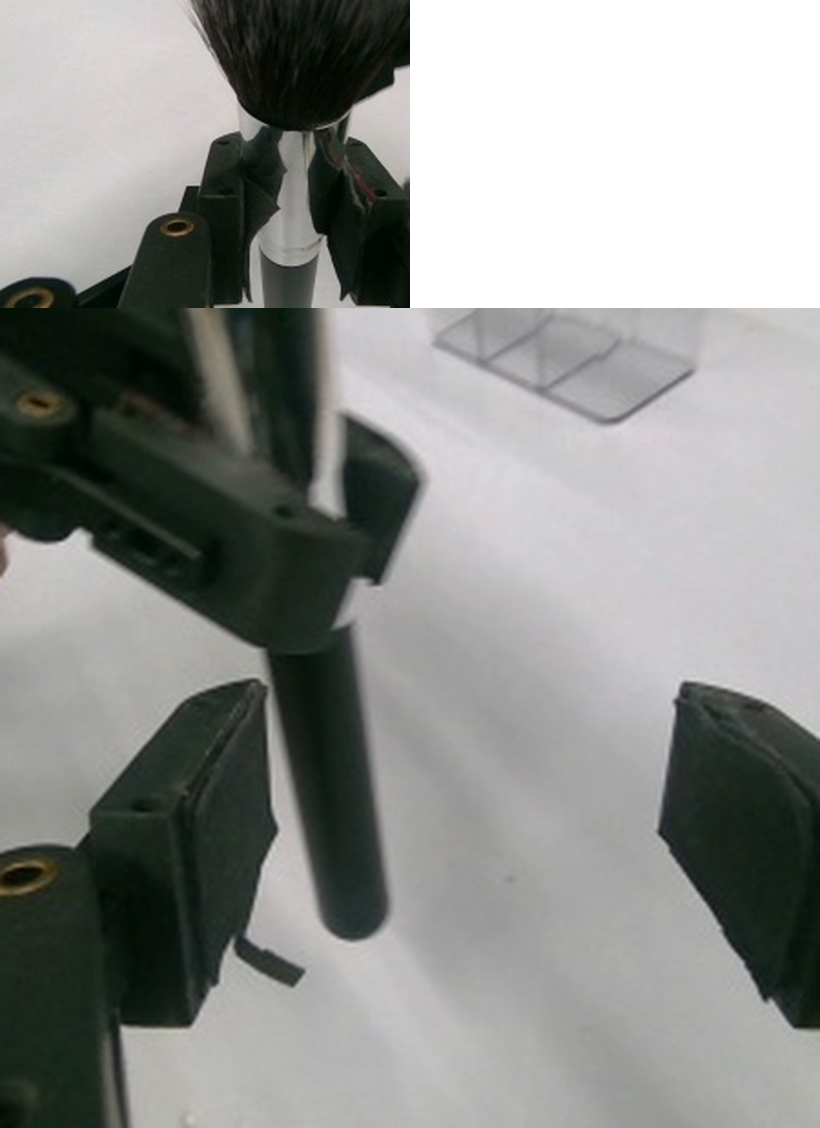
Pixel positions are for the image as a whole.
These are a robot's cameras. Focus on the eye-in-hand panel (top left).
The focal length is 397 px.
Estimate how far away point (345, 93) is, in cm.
7.1
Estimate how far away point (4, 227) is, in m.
0.195
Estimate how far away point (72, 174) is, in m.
0.228
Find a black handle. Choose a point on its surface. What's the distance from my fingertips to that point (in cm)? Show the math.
Where the fingertips would meet: at (280, 174), depth ≈ 11.4 cm
Black handle: at (289, 299), depth ≈ 12.4 cm
Forward = object depth − fingertip depth = 12.4 − 11.4 = 1.0 cm
Right of the fingertips ≈ 0.4 cm
Down from the fingertips ≈ 4.0 cm
Total distance = √(forward² + right² + down²) = √(1.0² + 0.4² + 4.0²) = 4.1 cm
